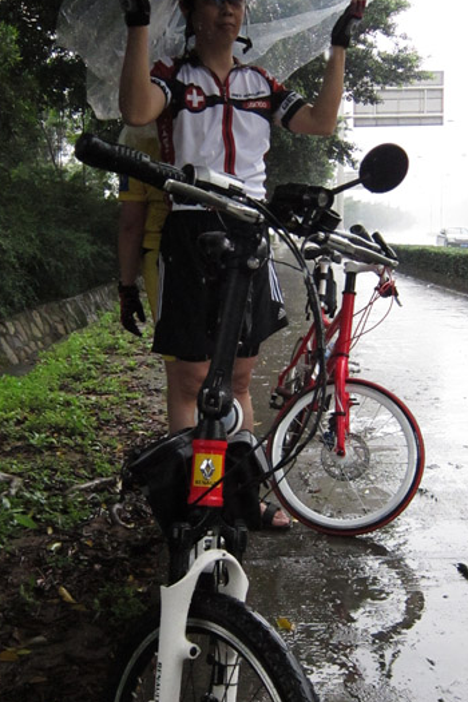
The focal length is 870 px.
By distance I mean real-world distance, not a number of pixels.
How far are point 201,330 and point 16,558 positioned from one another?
1.29 metres

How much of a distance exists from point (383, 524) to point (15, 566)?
5.04ft

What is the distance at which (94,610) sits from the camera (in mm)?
3057

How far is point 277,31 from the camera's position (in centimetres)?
345

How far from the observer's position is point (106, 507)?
4.06 m

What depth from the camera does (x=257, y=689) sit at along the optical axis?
1.68m

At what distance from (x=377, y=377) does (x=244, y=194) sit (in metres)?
5.86

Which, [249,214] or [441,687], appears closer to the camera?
[249,214]

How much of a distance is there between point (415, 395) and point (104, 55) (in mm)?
4185

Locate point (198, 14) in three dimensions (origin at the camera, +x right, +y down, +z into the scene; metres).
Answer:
(-0.12, -1.16, 3.02)

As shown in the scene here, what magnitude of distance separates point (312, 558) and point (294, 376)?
118cm

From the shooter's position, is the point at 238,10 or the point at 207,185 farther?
the point at 238,10

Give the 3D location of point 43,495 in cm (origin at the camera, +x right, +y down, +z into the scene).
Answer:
(-89, 68, 410)

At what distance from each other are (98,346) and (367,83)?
16.9 m

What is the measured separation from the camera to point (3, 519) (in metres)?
3.69

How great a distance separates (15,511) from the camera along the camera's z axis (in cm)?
378

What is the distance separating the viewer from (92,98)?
137 inches

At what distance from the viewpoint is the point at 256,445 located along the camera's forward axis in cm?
194

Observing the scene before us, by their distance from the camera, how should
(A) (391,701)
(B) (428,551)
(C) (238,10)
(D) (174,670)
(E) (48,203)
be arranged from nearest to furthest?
1. (D) (174,670)
2. (A) (391,701)
3. (C) (238,10)
4. (B) (428,551)
5. (E) (48,203)

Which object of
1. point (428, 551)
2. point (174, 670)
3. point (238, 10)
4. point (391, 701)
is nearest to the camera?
point (174, 670)

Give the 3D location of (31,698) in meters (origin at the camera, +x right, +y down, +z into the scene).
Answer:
(-0.59, 1.01, 2.53)

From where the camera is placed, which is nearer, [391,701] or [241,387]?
[391,701]

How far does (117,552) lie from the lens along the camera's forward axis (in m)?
3.57
